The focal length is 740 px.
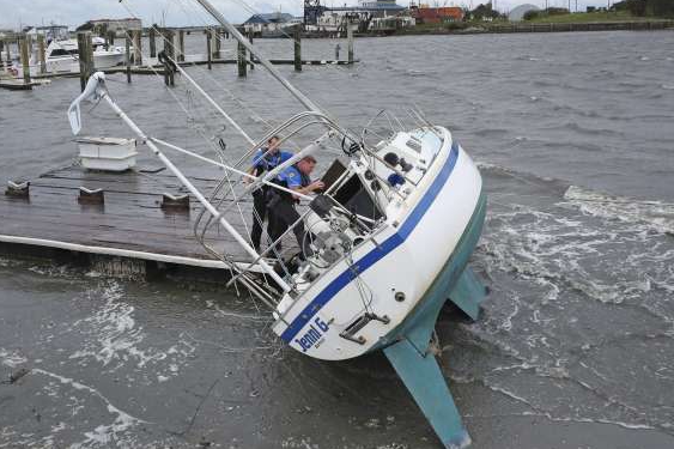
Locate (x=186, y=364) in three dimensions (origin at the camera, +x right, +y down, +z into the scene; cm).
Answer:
(-155, 143, 758)

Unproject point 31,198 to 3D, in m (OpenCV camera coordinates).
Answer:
(-5.00, -0.43, 11.92)

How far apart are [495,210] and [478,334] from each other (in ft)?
17.6

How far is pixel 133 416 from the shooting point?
6695 millimetres

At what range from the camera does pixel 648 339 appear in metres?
8.06

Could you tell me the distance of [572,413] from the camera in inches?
262

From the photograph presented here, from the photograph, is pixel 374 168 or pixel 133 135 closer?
pixel 374 168

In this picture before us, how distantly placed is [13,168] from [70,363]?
12.3 meters

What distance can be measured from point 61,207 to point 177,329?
409 centimetres

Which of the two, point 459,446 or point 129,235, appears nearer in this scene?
point 459,446

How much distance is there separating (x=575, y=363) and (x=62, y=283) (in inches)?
252

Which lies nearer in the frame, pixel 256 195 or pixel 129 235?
pixel 256 195

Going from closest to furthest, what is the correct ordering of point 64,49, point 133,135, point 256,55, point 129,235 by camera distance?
point 256,55 → point 129,235 → point 133,135 → point 64,49

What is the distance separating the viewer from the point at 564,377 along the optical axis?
7.29 metres

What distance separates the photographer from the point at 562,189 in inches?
581

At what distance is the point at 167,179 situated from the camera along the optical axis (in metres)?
13.1

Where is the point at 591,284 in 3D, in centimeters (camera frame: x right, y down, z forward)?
(327, 76, 957)

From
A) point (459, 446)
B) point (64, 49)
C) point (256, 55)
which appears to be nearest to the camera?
point (459, 446)

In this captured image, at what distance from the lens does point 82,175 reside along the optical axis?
13372 millimetres

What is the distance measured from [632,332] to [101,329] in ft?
19.4

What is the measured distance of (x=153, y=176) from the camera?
1327 centimetres

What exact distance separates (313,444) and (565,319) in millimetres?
3783

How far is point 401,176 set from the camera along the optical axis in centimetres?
683
